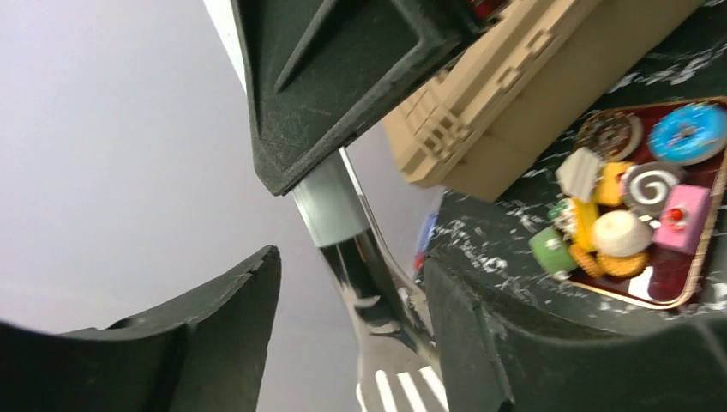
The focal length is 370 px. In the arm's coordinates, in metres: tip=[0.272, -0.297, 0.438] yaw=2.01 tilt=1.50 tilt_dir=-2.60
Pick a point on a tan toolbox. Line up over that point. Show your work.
Tan toolbox: pixel (476, 124)
Going straight down, the gripper lands at: (724, 364)
Error right in the image ≈ -0.087 m
Error up in the image ≈ 0.290 m
Image right, in the arm's axes = (cos(yaw), sin(yaw)) = (cos(2.01), sin(2.01)) = (-0.425, 0.905)
Image up, in the arm's axes = (-sin(yaw), cos(yaw)) = (-0.905, -0.425)
Move = error right × image right + error up × image up = -0.087 × (-0.425, 0.905) + 0.290 × (-0.905, -0.425) = (-0.225, -0.202) m
New position = tip + move = (0.272, -0.297) + (-0.225, -0.202) = (0.047, -0.499) m
Length of the move = √((-0.225)² + (-0.202)²) = 0.302 m
Lined up already (within 0.02 m)? 0.302 ≥ 0.02, so no
